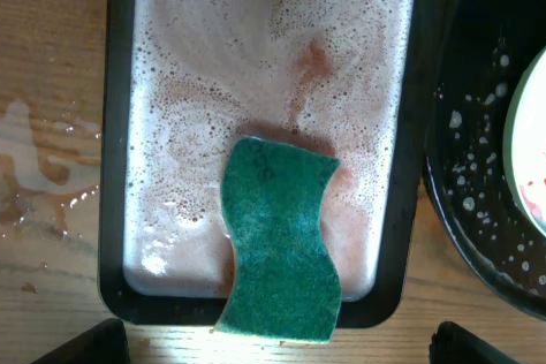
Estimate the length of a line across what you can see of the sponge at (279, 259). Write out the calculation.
Physical size: about 11.9 cm
Edges: (276, 338), (285, 144)
Size in the image = sqrt((285 - 276)^2 + (338 - 144)^2) = 194 px
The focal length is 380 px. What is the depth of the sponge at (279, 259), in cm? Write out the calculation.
Distance from the camera = focal length * physical size / size in the image = 380 * 11.9 / 194 = 23.3 cm
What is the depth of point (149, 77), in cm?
23.0
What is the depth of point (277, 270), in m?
0.23
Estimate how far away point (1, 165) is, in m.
0.23
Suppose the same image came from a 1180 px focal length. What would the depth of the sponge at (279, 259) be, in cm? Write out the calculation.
Distance from the camera = focal length * physical size / size in the image = 1180 * 11.9 / 194 = 72.4 cm
